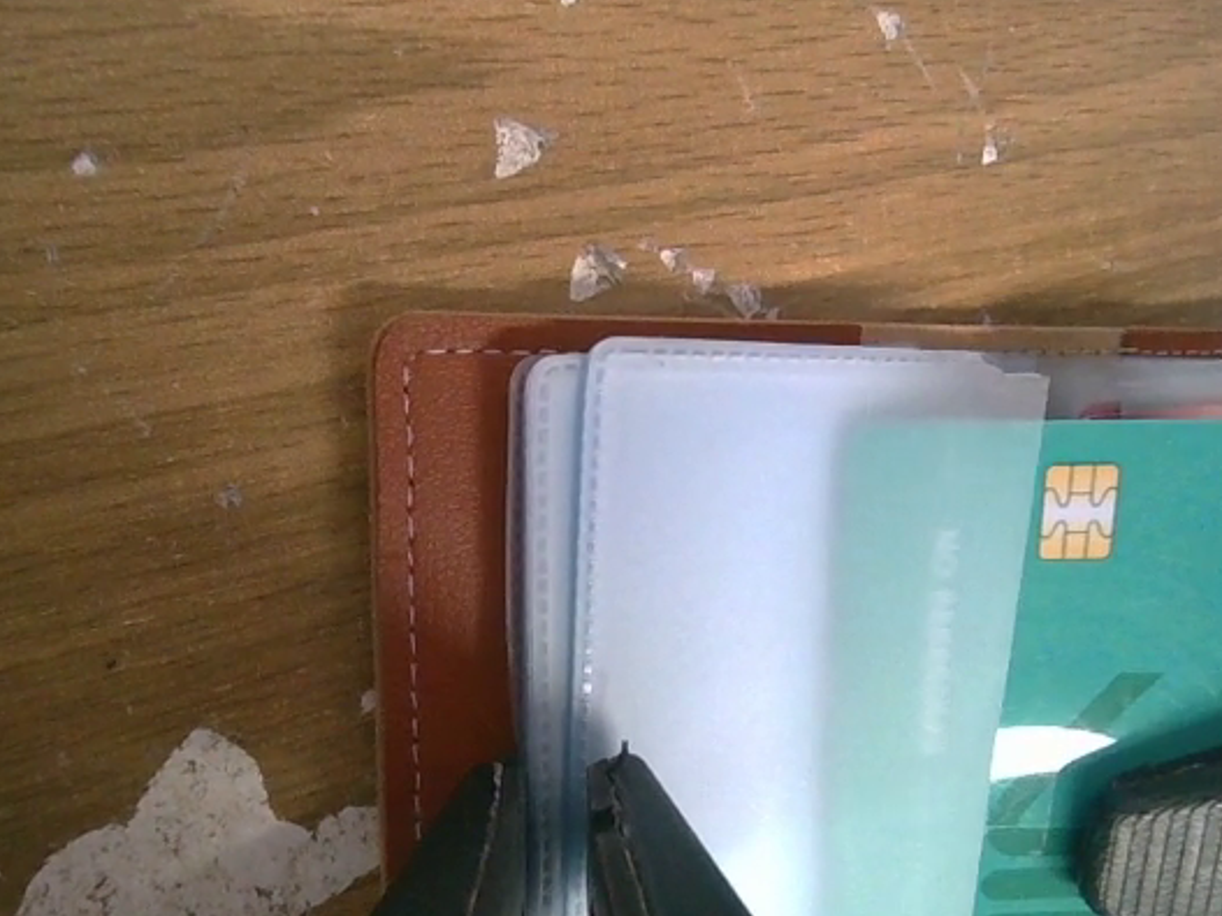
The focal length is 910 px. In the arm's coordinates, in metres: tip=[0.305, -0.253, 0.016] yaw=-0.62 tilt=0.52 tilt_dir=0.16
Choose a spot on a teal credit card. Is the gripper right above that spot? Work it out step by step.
Teal credit card: at (1151, 648)
Where the gripper would land: (554, 819)
Error right in the picture ~ 0.070 m
Error up in the picture ~ 0.014 m
Picture right, in the arm's axes = (cos(yaw), sin(yaw)) = (cos(-0.62), sin(-0.62)) = (0.814, -0.581)
Picture up, in the arm's axes = (-sin(yaw), cos(yaw)) = (0.581, 0.814)
Move = error right * picture right + error up * picture up = 0.070 * (0.814, -0.581) + 0.014 * (0.581, 0.814) = (0.065, -0.029) m
Goal = tip + move = (0.305, -0.253) + (0.065, -0.029) = (0.370, -0.282) m
Distance to move = sqrt(0.065**2 + (-0.029)**2) = 0.071 m
Lined up (within 0.02 m)? 0.071 >= 0.02, so no
